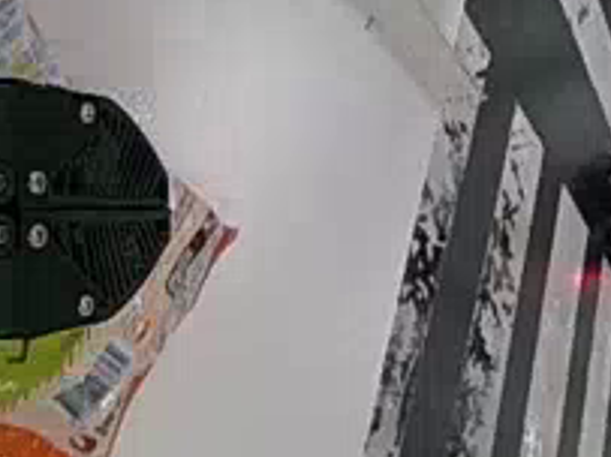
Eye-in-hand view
**Question:** What depth does the camera see pixel (326, 82) at, in cm?
**Answer:** 49 cm

**Question:** Of pixel (540, 365) and pixel (576, 40), which is a longer way from the camera?
**Answer:** Pixel (576, 40)

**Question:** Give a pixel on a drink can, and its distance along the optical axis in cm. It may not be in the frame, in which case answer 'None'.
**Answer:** None

**Question:** Where in the image can you see the bag? It may not be in the frame, in which case answer 'None'.
**Answer:** (10, 419)

